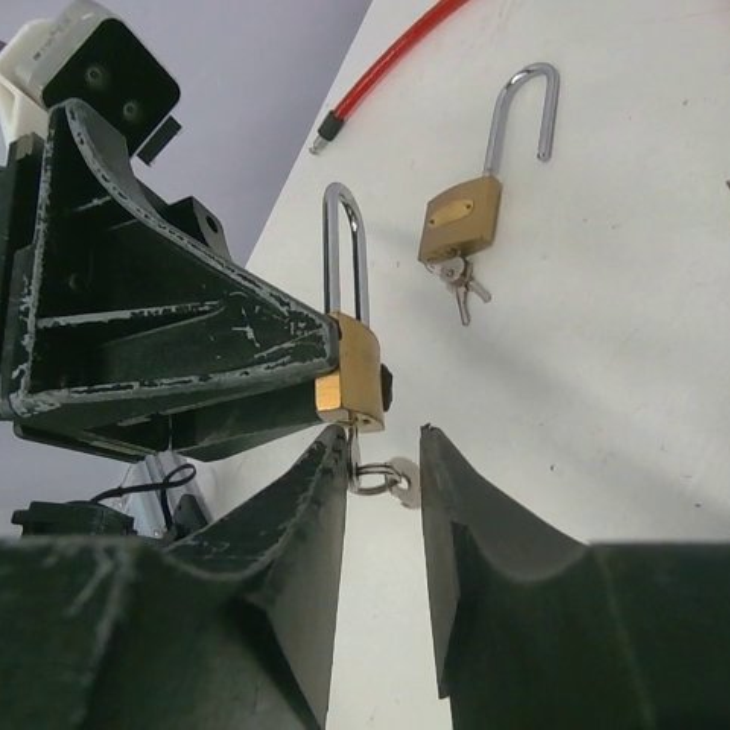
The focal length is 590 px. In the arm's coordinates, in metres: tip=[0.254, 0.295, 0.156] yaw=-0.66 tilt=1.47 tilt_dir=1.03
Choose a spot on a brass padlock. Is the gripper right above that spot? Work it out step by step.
Brass padlock: pixel (349, 391)
Spot straight below the gripper: (660, 534)
Error right in the picture ≈ 0.001 m
Error up in the picture ≈ 0.008 m
Picture right, in the arm's axes = (cos(yaw), sin(yaw)) = (cos(-0.66), sin(-0.66)) = (0.790, -0.613)
Picture up, in the arm's axes = (-sin(yaw), cos(yaw)) = (0.613, 0.790)
Move = error right × picture right + error up × picture up = 0.001 × (0.790, -0.613) + 0.008 × (0.613, 0.790) = (0.006, 0.006) m
Goal = tip + move = (0.254, 0.295) + (0.006, 0.006) = (0.260, 0.301) m
Length of the move = √(0.006² + 0.006²) = 0.008 m
Lined up (within 0.02 m)? 0.008 < 0.02, so yes
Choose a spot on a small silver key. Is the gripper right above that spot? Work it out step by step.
Small silver key: pixel (457, 274)
Spot straight below the gripper: (660, 534)
Error right in the picture ≈ -0.084 m
Error up in the picture ≈ 0.174 m
Picture right, in the arm's axes = (cos(yaw), sin(yaw)) = (cos(-0.66), sin(-0.66)) = (0.790, -0.613)
Picture up, in the arm's axes = (-sin(yaw), cos(yaw)) = (0.613, 0.790)
Move = error right × picture right + error up × picture up = -0.084 × (0.790, -0.613) + 0.174 × (0.613, 0.790) = (0.040, 0.189) m
Goal = tip + move = (0.254, 0.295) + (0.040, 0.189) = (0.294, 0.484) m
Length of the move = √(0.040² + 0.189²) = 0.193 m
Lined up (within 0.02 m)? 0.193 ≥ 0.02, so no
